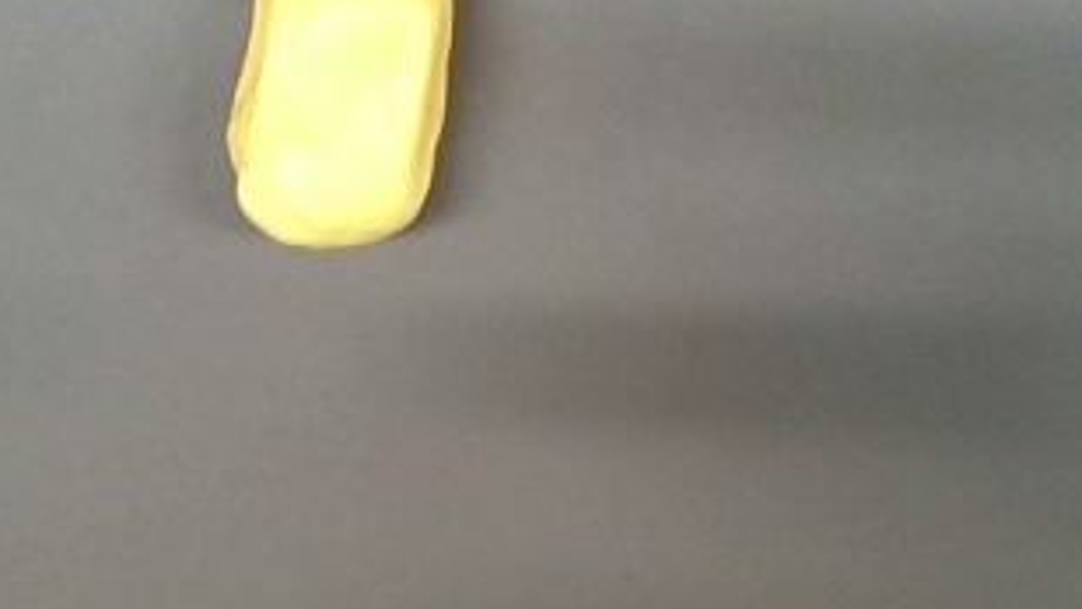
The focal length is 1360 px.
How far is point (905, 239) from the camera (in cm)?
38.8
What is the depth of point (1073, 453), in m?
0.395
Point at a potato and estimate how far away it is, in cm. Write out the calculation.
Position in the image: (341, 82)
Edges: (243, 58), (449, 97)
Size in pixels = √((449 - 243)² + (97 - 58)²) = 210 px
Physical size ≈ 5.4 cm
Depth = focal length × physical size / size in pixels = 1360 × 5.4 / 210 = 35.0 cm
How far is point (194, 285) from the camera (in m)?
0.405
